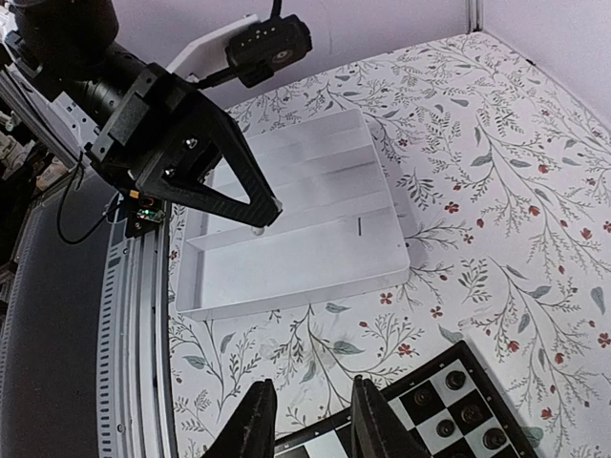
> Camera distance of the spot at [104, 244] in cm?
50.4 cm
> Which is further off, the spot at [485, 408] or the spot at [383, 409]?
The spot at [485, 408]
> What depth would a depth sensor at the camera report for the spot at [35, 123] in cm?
53.4 cm
